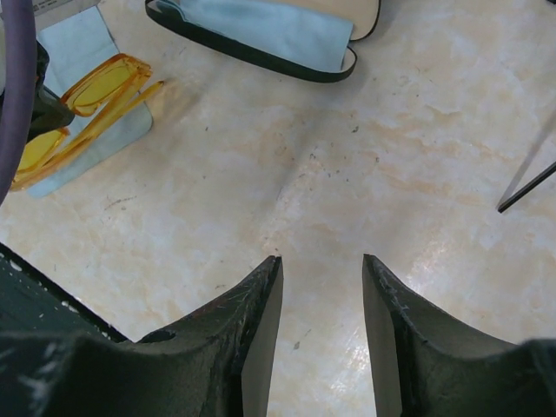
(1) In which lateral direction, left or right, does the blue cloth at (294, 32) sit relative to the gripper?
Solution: That's left.
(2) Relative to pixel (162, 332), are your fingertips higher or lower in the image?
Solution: The fingertips are higher in the image.
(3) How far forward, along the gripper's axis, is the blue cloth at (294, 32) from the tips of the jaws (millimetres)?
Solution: Roughly 202 mm ahead of the tips.
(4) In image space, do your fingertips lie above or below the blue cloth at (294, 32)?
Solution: In the camera image, the fingertips are below the blue cloth at (294, 32).
